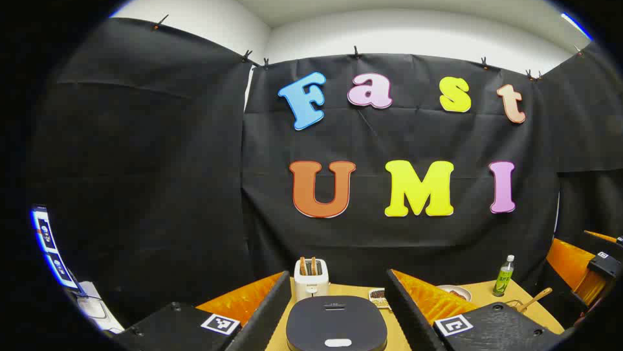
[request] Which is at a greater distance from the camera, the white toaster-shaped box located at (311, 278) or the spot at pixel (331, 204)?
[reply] It's the spot at pixel (331, 204).
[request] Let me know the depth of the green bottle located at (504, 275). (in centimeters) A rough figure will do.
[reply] Somewhere near 40 centimeters.
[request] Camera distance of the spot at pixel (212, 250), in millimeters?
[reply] Close to 812 millimeters.
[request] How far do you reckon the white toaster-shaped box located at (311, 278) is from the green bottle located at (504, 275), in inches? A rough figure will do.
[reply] approx 27 inches
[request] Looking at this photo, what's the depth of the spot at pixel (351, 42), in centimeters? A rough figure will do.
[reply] 106 centimeters, roughly.
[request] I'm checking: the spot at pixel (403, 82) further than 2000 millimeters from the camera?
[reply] No
